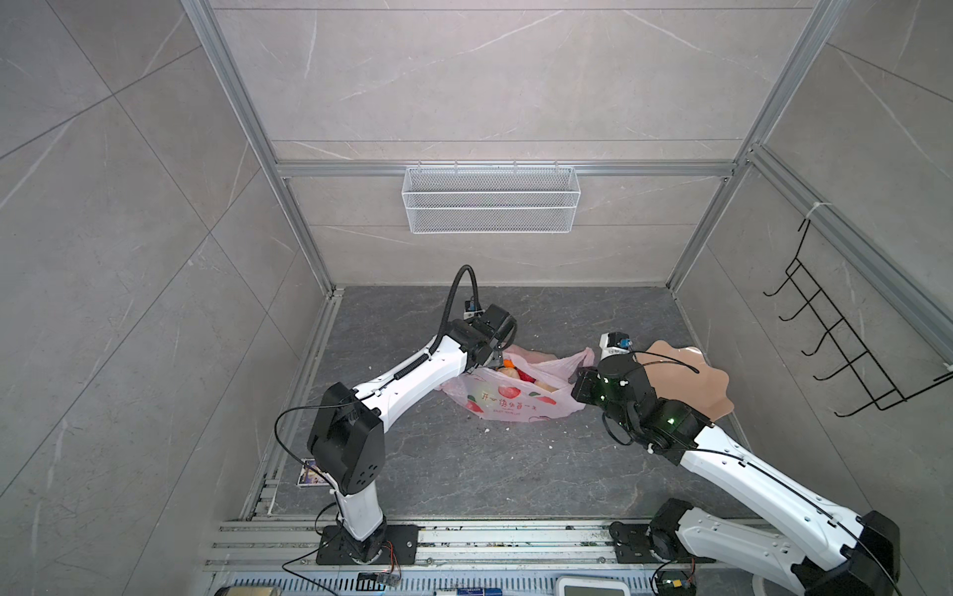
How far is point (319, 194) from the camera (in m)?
1.008
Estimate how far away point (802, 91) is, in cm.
78.1
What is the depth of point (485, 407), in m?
0.892
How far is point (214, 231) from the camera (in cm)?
74.7
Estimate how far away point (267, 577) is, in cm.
71.2
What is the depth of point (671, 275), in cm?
124.0
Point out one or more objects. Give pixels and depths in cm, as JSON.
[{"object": "black wire hook rack", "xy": [884, 395], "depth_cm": 59.3}]
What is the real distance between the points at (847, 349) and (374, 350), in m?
1.076
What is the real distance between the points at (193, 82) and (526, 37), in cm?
66.2
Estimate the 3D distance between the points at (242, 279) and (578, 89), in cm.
88.0
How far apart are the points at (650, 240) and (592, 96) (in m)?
0.483
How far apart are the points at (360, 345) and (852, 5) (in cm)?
132.4
